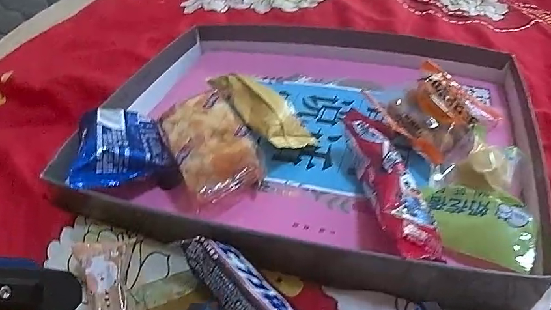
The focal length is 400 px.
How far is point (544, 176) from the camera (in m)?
0.197
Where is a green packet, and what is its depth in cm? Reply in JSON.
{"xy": [484, 226], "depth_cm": 19.2}
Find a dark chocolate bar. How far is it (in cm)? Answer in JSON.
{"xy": [249, 298], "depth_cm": 15.7}
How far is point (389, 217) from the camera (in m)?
0.186
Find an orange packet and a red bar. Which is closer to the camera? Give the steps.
Orange packet: at (438, 115), depth ≈ 24.3 cm
Red bar: at (392, 195), depth ≈ 19.7 cm
Compare the depths: 19.7 < 24.3
Answer: red bar
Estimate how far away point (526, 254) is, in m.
0.180
